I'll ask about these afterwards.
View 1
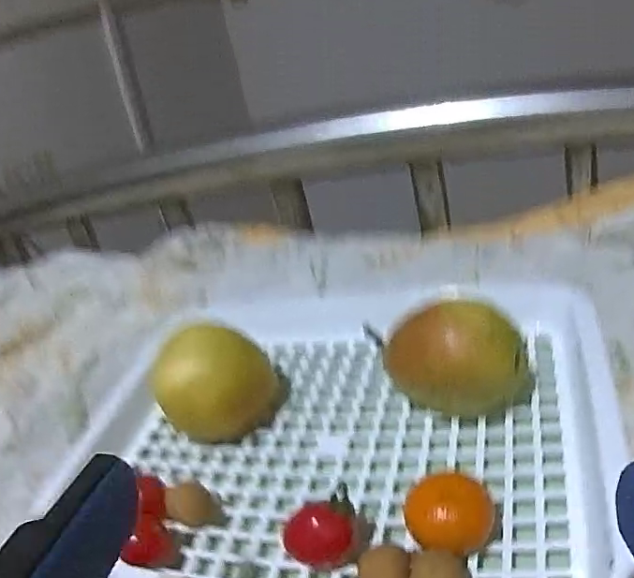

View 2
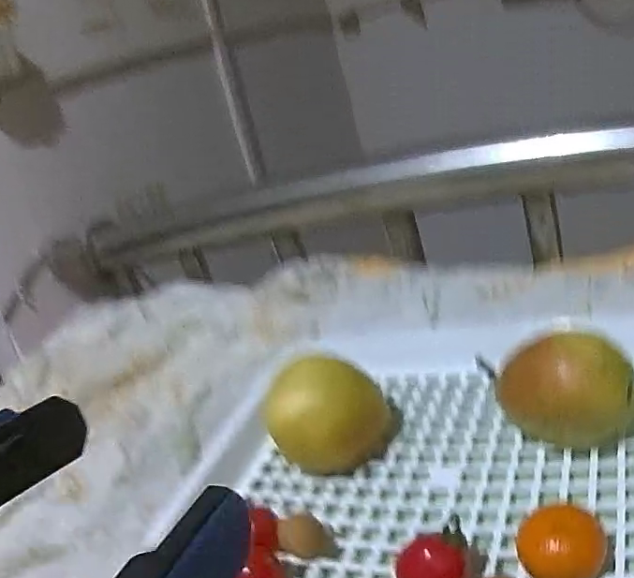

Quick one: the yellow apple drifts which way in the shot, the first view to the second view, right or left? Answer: right
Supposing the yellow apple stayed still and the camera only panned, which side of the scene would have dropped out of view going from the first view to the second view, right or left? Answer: right
